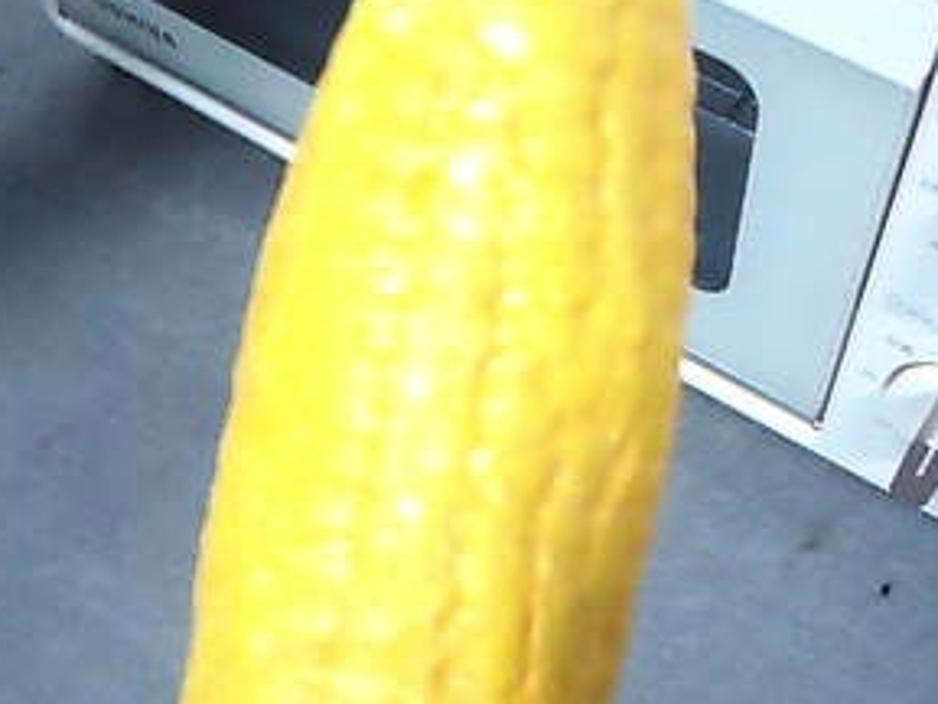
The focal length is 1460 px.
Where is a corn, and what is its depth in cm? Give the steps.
Location: (444, 523)
Endpoints: (203, 540), (629, 618)
Size in pixels = sqrt((629 - 203)^2 + (618 - 540)^2) = 433 px
Actual size: about 3.5 cm
Distance = focal length * actual size / size in pixels = 1460 * 3.5 / 433 = 11.8 cm
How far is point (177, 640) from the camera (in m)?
0.446
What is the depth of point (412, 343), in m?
0.108
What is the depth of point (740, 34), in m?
0.302
